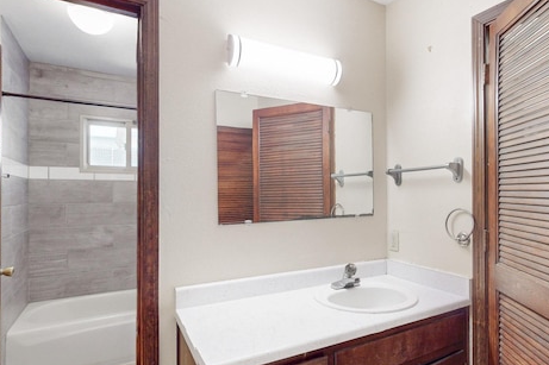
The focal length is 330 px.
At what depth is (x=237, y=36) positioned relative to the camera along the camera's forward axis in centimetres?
151

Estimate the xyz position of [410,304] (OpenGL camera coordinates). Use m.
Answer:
(0.56, -0.50, -1.29)

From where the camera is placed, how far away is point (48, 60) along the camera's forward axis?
9.96 ft

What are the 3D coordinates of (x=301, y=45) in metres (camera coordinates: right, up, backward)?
(0.15, 0.69, -1.69)

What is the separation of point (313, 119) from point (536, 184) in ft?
3.37

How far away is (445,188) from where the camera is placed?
1.53 metres

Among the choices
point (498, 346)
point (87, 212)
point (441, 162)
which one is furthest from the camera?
point (87, 212)

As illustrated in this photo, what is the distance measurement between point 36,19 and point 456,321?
2975 mm

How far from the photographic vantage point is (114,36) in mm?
2523

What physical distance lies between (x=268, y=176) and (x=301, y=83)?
0.50 meters

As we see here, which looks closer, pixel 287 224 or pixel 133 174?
pixel 287 224

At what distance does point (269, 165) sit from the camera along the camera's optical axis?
1.64m

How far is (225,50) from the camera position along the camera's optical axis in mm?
1529

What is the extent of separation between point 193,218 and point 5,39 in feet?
6.54

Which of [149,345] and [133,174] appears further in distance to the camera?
[133,174]

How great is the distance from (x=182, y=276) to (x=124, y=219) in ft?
7.00

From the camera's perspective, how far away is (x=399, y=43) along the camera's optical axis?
1814mm

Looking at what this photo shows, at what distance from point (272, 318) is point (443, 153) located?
3.60ft

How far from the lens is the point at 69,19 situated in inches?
91.9

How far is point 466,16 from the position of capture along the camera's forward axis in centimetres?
146

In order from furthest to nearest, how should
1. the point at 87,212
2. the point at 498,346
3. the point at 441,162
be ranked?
the point at 87,212
the point at 441,162
the point at 498,346

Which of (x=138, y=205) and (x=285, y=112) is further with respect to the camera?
(x=285, y=112)

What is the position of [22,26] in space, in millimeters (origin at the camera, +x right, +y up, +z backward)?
(-1636, 1022, -2471)
